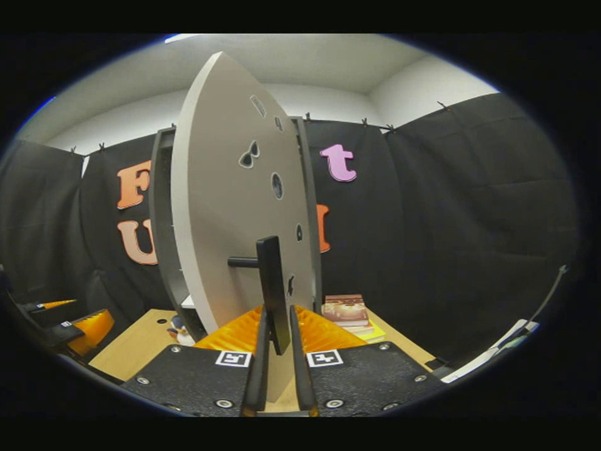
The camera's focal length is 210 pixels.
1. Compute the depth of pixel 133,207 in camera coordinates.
713 mm
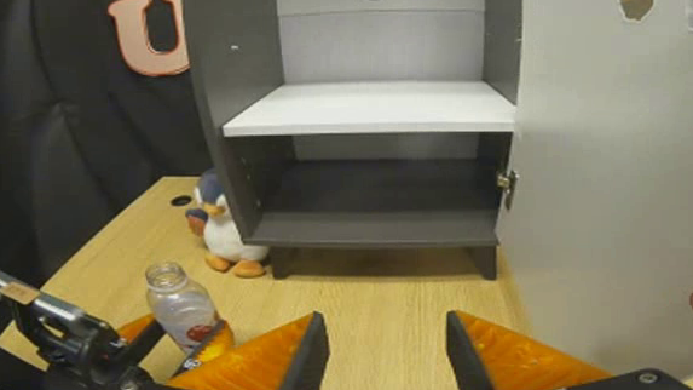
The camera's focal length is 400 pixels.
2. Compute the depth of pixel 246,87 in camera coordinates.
567 mm
